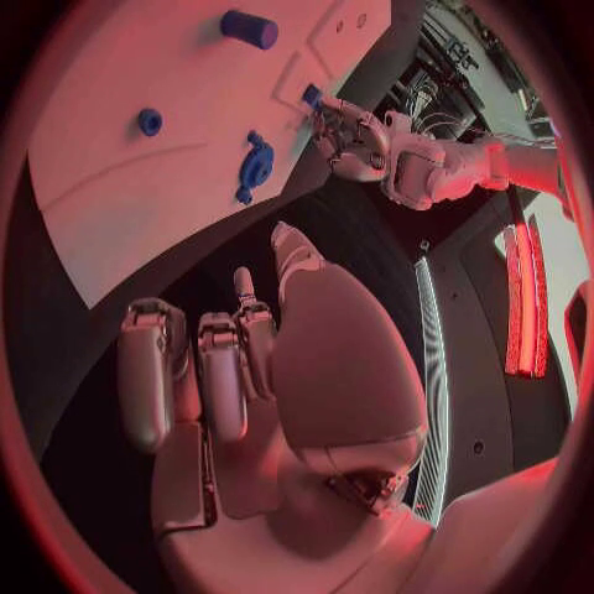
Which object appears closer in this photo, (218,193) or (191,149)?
(191,149)

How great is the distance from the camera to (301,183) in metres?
0.459

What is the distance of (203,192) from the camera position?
0.168 meters

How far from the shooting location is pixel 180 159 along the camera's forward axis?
0.110 m

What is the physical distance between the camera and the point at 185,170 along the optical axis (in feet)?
0.404

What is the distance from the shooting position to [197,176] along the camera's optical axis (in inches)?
5.62

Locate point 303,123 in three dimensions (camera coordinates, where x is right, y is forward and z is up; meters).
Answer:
(0.018, 0.223, 0.232)

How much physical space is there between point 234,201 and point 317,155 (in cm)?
28.4

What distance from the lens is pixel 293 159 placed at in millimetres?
302

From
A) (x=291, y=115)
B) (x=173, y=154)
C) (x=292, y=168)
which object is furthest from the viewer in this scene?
(x=292, y=168)

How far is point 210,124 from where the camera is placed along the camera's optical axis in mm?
109

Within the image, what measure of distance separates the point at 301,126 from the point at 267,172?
95mm

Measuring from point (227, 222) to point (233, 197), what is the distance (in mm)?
51

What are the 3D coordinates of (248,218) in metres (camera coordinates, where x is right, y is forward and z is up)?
(-0.096, 0.335, 0.133)

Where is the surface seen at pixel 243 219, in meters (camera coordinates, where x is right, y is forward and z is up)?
(-0.102, 0.320, 0.125)

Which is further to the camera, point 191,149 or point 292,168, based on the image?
point 292,168

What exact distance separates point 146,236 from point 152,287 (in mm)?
85

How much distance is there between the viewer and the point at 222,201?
0.212 m

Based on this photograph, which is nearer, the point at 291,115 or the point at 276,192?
the point at 291,115

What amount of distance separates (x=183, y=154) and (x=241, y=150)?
8.2 cm

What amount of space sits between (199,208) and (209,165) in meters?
0.052

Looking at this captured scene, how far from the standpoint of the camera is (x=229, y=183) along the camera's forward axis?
7.81 inches

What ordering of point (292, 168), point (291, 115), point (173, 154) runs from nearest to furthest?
point (173, 154) → point (291, 115) → point (292, 168)
